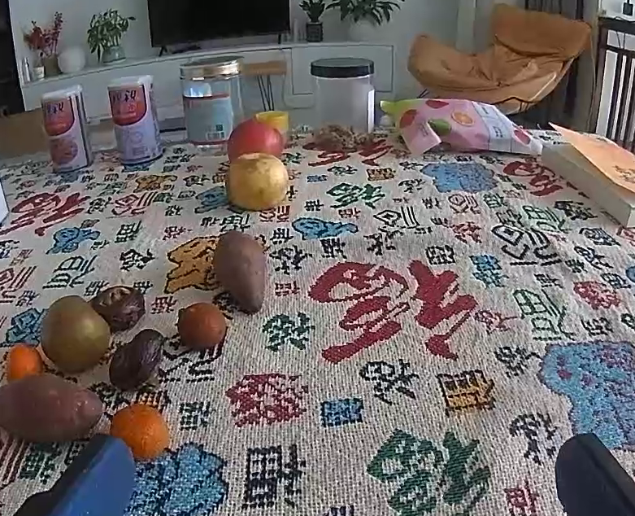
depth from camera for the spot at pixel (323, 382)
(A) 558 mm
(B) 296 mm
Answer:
B
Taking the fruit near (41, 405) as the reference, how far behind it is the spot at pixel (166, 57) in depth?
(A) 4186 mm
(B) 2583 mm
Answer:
B
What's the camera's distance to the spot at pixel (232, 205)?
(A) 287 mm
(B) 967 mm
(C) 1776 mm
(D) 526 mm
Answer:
D
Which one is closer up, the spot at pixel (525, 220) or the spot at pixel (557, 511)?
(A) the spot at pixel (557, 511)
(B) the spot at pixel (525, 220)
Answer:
A
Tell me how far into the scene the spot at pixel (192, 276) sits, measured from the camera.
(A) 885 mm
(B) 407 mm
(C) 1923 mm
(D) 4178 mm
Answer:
B
